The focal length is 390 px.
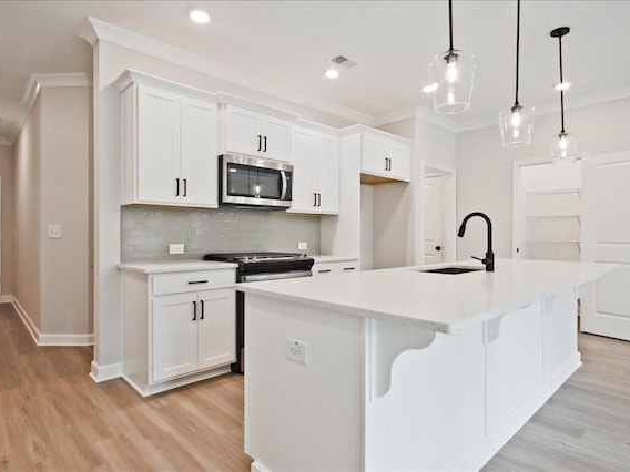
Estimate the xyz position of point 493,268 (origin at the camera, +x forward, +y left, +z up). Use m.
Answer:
(2.37, -1.08, -0.20)

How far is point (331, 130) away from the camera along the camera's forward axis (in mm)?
4380

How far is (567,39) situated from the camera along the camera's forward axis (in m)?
3.19

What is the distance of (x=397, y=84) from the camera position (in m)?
4.20

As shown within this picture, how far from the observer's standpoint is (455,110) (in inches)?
79.4

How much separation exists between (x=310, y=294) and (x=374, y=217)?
4.02 metres

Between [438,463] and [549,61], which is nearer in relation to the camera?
[438,463]

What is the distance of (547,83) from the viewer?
4.14 meters

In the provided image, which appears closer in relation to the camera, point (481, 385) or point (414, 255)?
point (481, 385)

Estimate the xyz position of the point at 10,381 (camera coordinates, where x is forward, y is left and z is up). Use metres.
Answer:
(3.01, 2.30, -1.10)

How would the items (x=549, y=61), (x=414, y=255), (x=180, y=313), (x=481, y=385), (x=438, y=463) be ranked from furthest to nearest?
(x=414, y=255) → (x=549, y=61) → (x=180, y=313) → (x=481, y=385) → (x=438, y=463)

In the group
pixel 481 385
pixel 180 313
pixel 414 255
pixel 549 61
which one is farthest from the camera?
pixel 414 255

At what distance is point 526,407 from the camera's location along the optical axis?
7.63 feet

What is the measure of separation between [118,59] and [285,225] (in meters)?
2.14

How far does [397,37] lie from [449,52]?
159cm

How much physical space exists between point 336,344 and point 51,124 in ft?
13.6

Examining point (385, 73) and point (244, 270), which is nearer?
point (244, 270)

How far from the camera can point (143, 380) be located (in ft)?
9.03

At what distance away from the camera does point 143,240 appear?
328cm

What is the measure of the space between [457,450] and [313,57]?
3209 mm

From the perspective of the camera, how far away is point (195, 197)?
3230 mm

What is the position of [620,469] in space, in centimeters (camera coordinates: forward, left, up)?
(185, -146, -111)

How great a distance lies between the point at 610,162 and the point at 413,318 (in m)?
4.35
